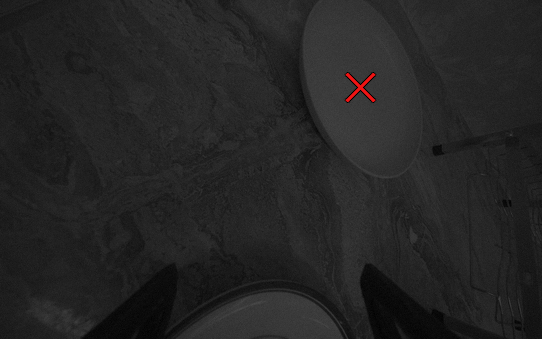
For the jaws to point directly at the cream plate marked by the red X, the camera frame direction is up.
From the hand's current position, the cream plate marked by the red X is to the right.
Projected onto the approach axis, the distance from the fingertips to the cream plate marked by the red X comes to 7.8 inches.
